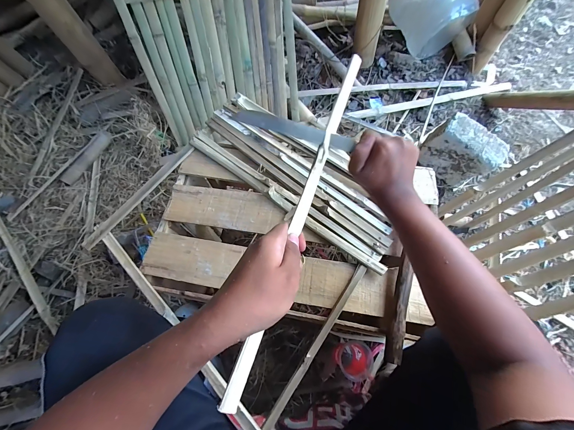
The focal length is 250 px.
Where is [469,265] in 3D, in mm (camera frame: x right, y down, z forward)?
(221, 61, 306)

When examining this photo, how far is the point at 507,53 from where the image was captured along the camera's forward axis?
116.7 centimetres

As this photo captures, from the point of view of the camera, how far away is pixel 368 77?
1.085m

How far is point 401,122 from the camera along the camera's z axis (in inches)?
39.74

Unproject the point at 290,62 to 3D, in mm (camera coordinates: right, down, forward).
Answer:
(12, -511, 836)

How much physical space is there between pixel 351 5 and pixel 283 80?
0.502 meters

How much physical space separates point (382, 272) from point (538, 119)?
1.102 meters

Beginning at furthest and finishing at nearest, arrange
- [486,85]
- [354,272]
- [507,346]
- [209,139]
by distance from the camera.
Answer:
[486,85]
[209,139]
[354,272]
[507,346]

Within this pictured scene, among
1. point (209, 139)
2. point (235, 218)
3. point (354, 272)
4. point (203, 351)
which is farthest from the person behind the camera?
point (209, 139)

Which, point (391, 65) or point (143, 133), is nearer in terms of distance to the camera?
point (143, 133)

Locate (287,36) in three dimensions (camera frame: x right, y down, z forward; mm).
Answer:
(2, -564, 790)

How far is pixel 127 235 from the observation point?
2.710ft

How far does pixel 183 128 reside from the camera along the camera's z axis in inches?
36.01

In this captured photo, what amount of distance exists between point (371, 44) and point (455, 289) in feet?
3.582

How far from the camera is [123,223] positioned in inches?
34.40

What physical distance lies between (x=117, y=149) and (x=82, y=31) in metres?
0.413

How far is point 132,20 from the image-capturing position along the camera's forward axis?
0.717 m

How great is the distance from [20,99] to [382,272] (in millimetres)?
1428

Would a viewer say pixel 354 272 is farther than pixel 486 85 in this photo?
No

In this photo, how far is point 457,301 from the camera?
30.7 centimetres

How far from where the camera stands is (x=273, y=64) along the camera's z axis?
0.825 m

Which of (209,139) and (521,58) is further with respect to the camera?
(521,58)

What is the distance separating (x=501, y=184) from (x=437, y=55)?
709 mm
